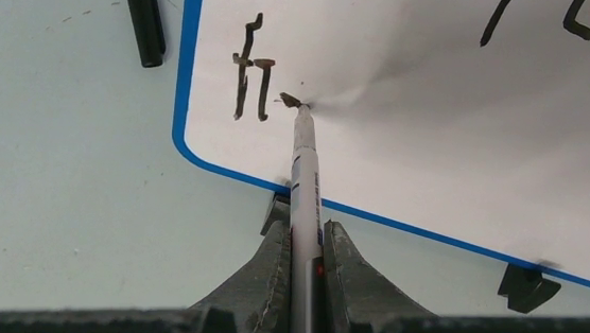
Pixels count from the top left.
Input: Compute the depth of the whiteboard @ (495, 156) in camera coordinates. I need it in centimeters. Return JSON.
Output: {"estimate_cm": 19.3}
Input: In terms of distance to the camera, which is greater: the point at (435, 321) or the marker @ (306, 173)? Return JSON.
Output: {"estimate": "marker @ (306, 173)"}
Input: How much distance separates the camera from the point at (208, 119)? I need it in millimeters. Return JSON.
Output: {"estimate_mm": 205}
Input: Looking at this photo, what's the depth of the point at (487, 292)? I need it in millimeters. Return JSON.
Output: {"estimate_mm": 273}
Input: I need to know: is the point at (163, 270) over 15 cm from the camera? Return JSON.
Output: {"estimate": true}
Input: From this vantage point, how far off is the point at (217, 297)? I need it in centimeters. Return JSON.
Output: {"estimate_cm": 8.6}
